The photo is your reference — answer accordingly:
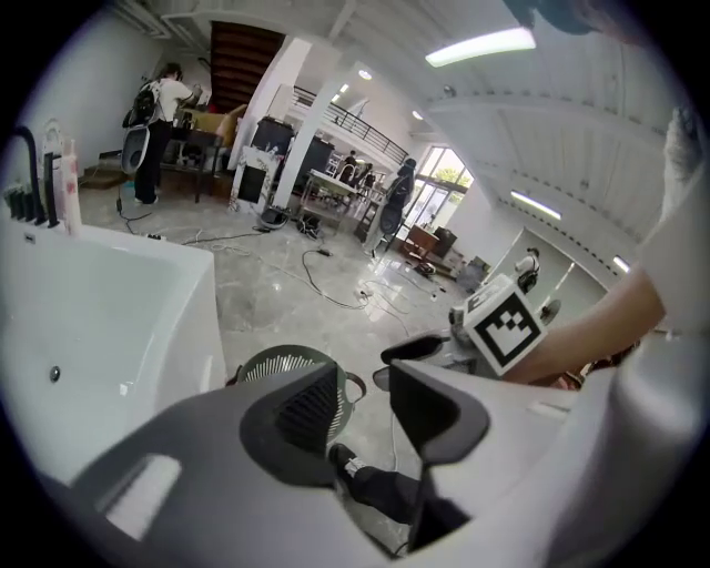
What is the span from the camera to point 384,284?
199.0cm

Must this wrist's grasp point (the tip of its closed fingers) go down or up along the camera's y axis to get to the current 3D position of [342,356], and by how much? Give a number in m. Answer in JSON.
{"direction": "down", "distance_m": 0.376}

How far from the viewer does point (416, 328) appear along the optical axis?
154.3 centimetres

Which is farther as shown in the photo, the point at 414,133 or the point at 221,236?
the point at 414,133

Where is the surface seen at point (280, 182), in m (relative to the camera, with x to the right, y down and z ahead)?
(-1.113, -1.418, 2.040)

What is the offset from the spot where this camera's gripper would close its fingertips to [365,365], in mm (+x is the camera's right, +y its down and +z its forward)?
(32, 445, 831)

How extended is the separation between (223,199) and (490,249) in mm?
6341

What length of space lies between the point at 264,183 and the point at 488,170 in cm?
436.1

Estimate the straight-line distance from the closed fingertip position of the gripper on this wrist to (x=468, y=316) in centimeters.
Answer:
11.1

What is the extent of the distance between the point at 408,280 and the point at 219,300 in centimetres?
237.4

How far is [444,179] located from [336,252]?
6.616 m

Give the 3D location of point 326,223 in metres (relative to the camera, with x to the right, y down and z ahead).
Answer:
(-0.568, -1.047, 2.850)

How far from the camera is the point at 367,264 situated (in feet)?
7.409

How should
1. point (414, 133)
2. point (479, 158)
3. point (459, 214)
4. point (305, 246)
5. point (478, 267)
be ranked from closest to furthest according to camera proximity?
point (305, 246) → point (479, 158) → point (478, 267) → point (459, 214) → point (414, 133)

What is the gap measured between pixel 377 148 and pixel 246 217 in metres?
7.967

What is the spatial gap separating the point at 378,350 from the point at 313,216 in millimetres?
2038

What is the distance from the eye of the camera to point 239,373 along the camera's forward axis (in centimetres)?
36.3

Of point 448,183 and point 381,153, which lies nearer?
point 448,183

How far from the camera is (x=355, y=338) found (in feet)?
3.559

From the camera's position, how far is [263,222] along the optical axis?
1.647m

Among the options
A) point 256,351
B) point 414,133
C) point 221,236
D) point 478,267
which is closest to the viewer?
point 256,351

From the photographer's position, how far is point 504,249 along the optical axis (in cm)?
395.9

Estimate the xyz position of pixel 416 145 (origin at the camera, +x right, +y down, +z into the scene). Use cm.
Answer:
(291.7, -691.9, 684.0)

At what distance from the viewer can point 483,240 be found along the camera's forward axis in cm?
443.3

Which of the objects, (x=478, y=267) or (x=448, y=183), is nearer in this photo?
(x=478, y=267)

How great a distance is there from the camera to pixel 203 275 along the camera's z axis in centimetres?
25.8

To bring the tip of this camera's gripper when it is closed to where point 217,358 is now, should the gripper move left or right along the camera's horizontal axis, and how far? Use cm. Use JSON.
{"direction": "left", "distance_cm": 46.1}
